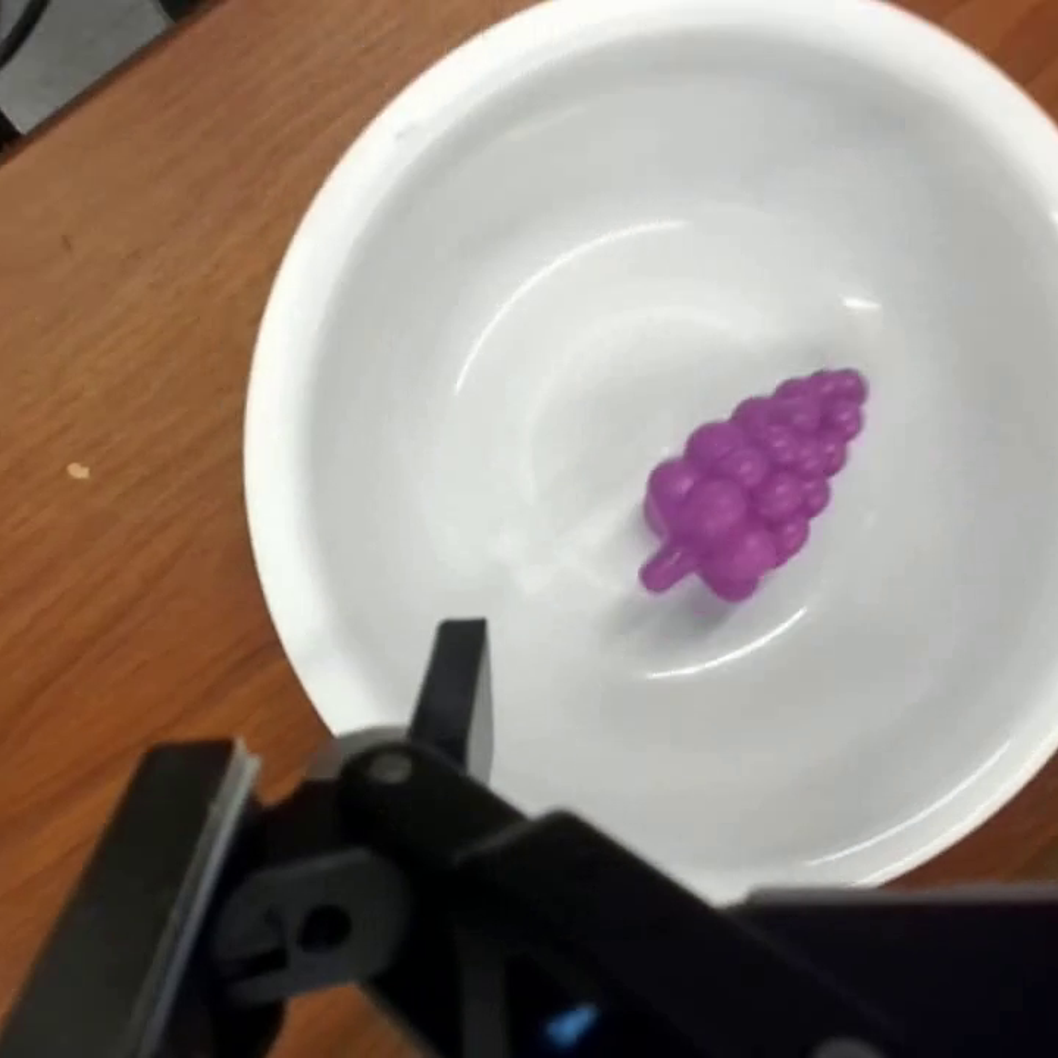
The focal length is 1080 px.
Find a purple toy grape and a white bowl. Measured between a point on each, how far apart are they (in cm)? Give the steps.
Purple toy grape: at (753, 479), depth ≈ 27.2 cm
White bowl: at (393, 294), depth ≈ 25.0 cm
Gap in the image plane ≈ 9.6 cm
Depth gap = 27.2 - 25.0 = 2.2 cm
Distance = √(gap in the image plane² + depth gap²) = √(9.6² + 2.2²) = 9.8 cm
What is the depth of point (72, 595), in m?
0.28
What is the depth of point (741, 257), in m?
0.29
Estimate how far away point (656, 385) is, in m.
0.30
